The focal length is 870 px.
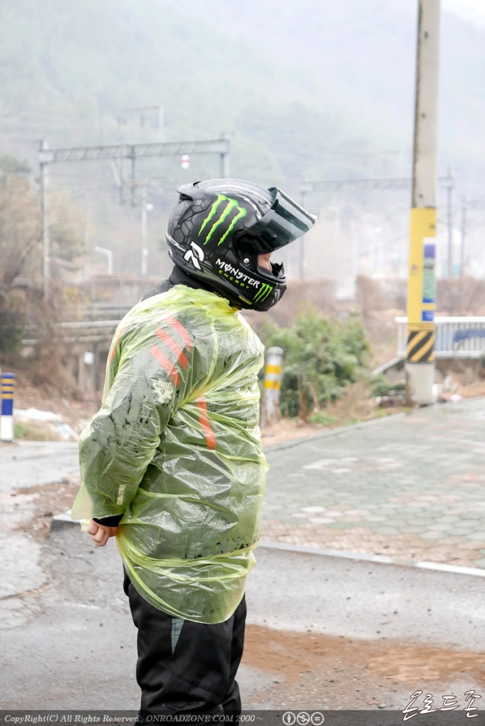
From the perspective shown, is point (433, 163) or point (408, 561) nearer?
point (408, 561)

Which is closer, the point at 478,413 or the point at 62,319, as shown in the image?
the point at 478,413

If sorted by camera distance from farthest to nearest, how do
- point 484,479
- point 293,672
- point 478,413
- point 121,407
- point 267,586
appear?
1. point 478,413
2. point 484,479
3. point 267,586
4. point 293,672
5. point 121,407

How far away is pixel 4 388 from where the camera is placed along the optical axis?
38.7 feet

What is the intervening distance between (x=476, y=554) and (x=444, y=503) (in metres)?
1.22

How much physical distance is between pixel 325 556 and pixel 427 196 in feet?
24.2

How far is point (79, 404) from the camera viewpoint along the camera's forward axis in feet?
75.4

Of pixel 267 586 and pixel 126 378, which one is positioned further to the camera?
pixel 267 586

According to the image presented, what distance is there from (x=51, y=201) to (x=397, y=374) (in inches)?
514

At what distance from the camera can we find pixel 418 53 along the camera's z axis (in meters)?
11.4

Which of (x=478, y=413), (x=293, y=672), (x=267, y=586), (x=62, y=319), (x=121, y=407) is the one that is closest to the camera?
(x=121, y=407)

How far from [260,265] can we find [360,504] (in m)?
4.17

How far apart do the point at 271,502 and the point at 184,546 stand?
4.23 meters

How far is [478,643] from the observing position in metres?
4.11

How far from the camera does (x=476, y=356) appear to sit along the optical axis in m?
16.2

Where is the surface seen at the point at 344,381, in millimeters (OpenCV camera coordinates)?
(1478, 275, 12648)

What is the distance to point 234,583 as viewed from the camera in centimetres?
261

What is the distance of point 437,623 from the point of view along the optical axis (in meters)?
4.38

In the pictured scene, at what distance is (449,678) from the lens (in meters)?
3.70

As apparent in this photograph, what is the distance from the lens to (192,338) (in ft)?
8.29

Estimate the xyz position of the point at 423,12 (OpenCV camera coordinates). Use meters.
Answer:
(2.37, -4.59, 11.43)

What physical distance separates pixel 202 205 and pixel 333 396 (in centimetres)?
986

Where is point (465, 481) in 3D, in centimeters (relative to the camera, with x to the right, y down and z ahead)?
(186, 99, 728)
